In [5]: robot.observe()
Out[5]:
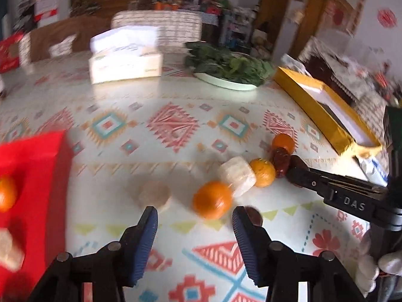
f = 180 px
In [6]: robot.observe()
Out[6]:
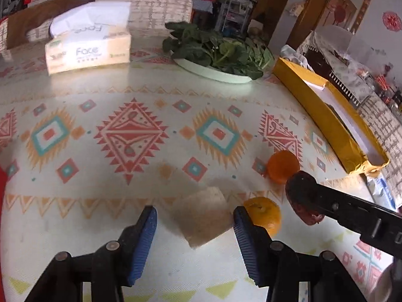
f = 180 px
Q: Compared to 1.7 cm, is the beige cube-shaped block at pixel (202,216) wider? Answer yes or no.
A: yes
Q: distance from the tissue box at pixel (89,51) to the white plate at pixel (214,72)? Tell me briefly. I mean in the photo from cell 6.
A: Around 19.5 cm, point to point.
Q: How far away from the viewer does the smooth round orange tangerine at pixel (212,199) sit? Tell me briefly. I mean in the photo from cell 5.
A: Close to 14.5 cm.
